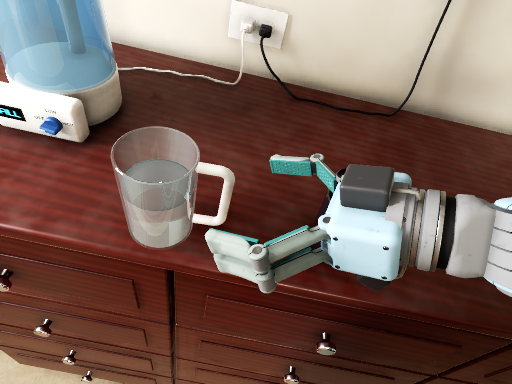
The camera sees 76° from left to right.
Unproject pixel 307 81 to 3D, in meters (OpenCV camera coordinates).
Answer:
(0.120, -0.257, 0.760)

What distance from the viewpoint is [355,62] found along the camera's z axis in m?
0.71

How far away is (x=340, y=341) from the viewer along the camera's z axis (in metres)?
0.53

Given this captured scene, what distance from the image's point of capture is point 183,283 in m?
0.46

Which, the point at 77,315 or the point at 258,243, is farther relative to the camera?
the point at 77,315

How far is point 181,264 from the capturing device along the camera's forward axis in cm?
40.9

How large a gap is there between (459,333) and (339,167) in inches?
12.06

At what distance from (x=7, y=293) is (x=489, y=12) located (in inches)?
40.24

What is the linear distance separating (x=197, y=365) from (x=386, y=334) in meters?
0.48

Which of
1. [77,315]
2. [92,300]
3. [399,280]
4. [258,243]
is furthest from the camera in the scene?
[77,315]

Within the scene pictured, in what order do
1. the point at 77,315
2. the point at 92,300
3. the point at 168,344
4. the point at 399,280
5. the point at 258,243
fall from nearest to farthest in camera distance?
the point at 258,243 → the point at 399,280 → the point at 92,300 → the point at 77,315 → the point at 168,344

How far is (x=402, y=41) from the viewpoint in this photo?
670mm

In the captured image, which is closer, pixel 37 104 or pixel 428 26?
pixel 37 104

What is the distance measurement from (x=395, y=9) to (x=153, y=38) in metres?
0.51

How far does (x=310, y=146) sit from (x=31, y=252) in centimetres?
47.1

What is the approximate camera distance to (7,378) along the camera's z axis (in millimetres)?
1057

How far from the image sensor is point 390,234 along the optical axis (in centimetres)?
22.9

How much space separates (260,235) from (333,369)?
0.38 metres

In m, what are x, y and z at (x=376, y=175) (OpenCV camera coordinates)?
(0.092, -0.013, 0.248)

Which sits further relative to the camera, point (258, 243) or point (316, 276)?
point (316, 276)

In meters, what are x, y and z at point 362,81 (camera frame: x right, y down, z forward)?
(0.243, -0.252, 0.743)

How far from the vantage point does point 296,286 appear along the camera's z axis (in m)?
0.42

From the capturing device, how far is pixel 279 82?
2.245ft
